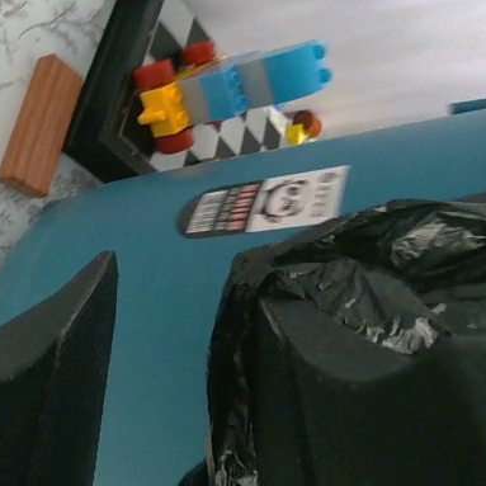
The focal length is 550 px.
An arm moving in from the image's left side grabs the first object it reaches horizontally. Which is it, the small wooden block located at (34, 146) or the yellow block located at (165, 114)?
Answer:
The small wooden block.
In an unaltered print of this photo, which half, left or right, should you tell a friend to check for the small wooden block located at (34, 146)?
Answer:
Left.
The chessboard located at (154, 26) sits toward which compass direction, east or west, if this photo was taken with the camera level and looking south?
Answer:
East.
